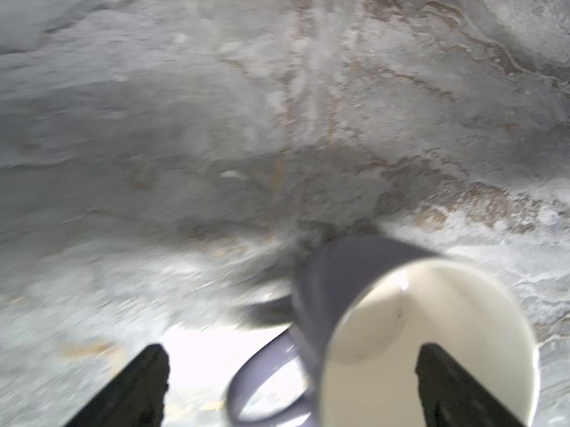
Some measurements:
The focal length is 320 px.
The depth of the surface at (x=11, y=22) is 164 millimetres.
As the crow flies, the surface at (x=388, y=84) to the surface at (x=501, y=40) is 89 millimetres.
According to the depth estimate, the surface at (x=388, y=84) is 194 millimetres from the camera.
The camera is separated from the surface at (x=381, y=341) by 206 millimetres.
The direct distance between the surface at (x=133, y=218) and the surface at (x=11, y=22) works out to 114 millimetres.
